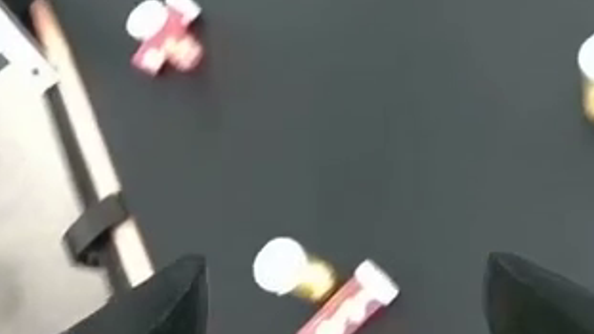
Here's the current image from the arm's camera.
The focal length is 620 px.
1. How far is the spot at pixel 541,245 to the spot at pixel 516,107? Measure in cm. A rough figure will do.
Around 9 centimetres
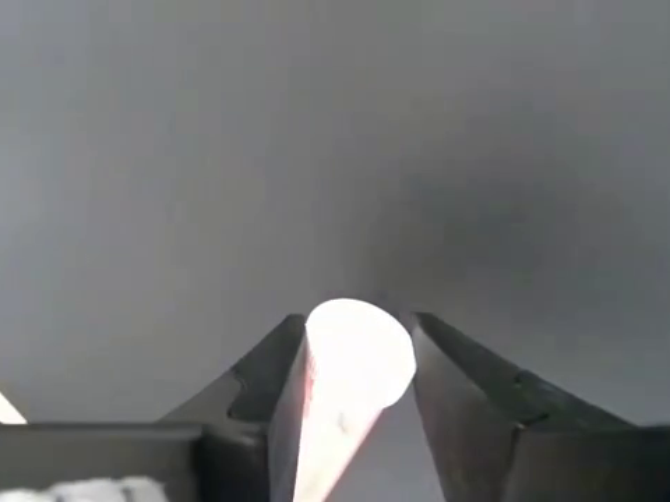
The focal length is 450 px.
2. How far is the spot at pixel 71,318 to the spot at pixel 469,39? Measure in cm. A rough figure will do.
Around 17 centimetres
